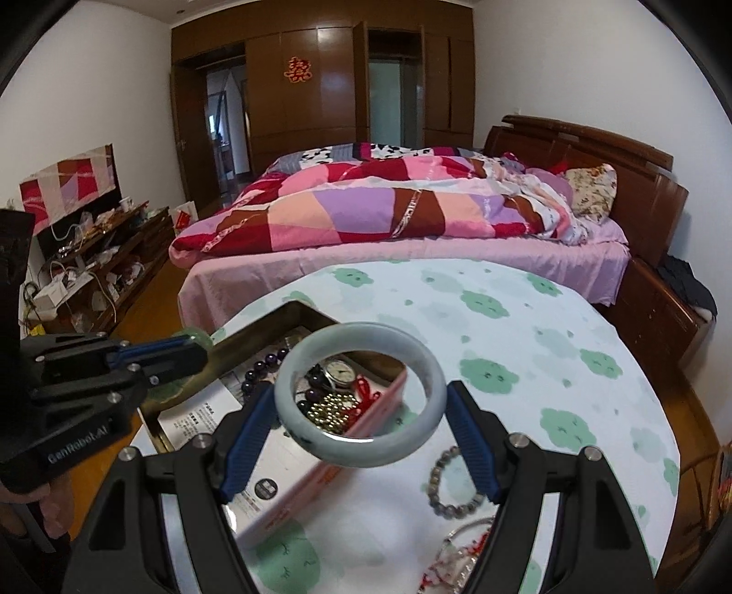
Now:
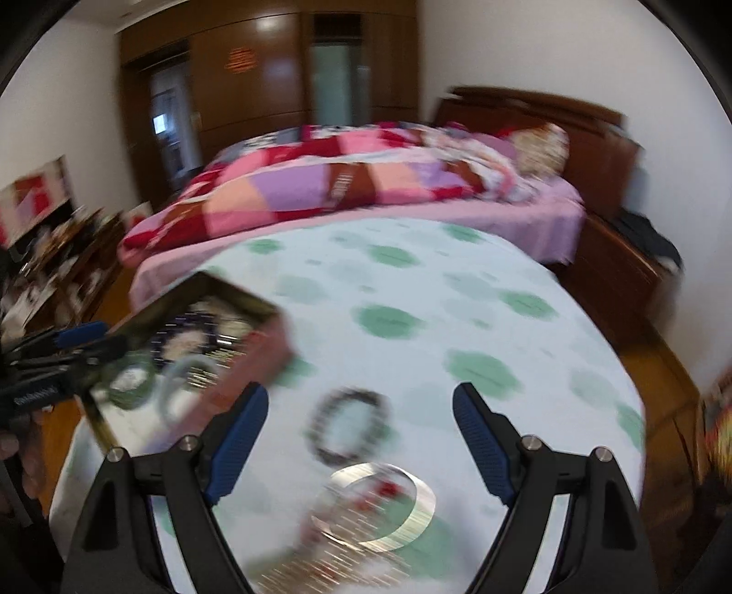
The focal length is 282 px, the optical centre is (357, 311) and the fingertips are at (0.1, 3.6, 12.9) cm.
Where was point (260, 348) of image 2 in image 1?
[381, 402]
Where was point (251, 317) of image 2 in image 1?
[353, 359]
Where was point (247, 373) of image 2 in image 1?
[369, 428]
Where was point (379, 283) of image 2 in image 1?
[475, 333]
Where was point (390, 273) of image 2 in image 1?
[484, 323]
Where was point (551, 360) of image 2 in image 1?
[619, 418]
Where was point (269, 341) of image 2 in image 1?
[390, 395]
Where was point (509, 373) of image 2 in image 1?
[588, 431]
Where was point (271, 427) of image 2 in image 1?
[395, 483]
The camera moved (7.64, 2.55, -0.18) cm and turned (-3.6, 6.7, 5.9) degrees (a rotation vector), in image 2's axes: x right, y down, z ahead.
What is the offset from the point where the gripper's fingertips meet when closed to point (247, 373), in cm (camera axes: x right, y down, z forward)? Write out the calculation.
Match in image 1: (369, 428)
Lens distortion: too large to triangulate
Estimated depth ~ 20.5 cm
Right of the camera ~ -8.6 cm
Down from the camera ~ 4.8 cm
From the fingertips = (right, down, depth) - fingertips = (-8.6, 4.8, 20.5) - (0.1, 3.6, 12.9) = (-8.7, 1.2, 7.6) cm
Between the fingers? no
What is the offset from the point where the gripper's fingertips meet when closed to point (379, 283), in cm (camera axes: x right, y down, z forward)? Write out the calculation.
Match in image 1: (475, 333)
Lens distortion: too large to triangulate
Estimated depth ~ 32.3 cm
Right of the camera = (x - centre x) * depth / focal length = (379 - 357) * 32.3 / 282 = 2.5 cm
Down from the camera = (y - centre y) * depth / focal length = (283 - 311) * 32.3 / 282 = -3.2 cm
From the fingertips = (right, down, depth) - fingertips = (2.5, -3.2, 32.3) - (0.1, 3.6, 12.9) = (2.4, -6.8, 19.4) cm
Between the fingers? no
